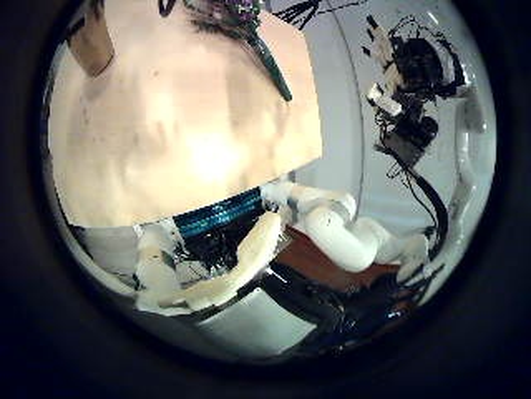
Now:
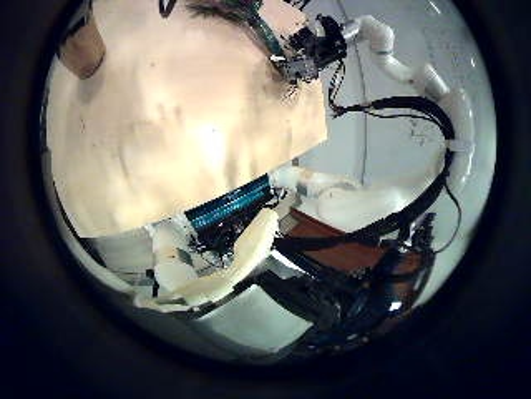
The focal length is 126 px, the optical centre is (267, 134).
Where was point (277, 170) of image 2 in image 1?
[270, 184]
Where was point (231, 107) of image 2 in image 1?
[227, 120]
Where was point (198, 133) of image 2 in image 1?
[194, 142]
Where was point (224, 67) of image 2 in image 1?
[223, 82]
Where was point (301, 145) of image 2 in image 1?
[295, 160]
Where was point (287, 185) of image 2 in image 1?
[279, 200]
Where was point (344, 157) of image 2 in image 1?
[341, 174]
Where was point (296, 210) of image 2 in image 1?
[291, 227]
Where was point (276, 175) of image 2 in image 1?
[268, 189]
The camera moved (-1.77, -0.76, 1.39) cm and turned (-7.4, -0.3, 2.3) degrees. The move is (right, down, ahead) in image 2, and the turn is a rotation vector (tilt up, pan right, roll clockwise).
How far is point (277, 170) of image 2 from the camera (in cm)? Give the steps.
Same point in image 1: (270, 184)
Lens distortion: small
Without the rotation = (270, 184) rotated by (7.4, 0.3, -2.3) degrees = (272, 166)
Parallax in x = 272 − 277 = -5 px, too small to triangulate
Depth by eye ≈ 47.9 cm
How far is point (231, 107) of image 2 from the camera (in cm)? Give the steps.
Same point in image 1: (227, 120)
Lens distortion: small
Without the rotation = (227, 120) rotated by (7.4, 0.3, -2.3) degrees = (226, 105)
Parallax in x = 226 − 231 = -5 px, too small to triangulate
Depth by eye ≈ 33.0 cm
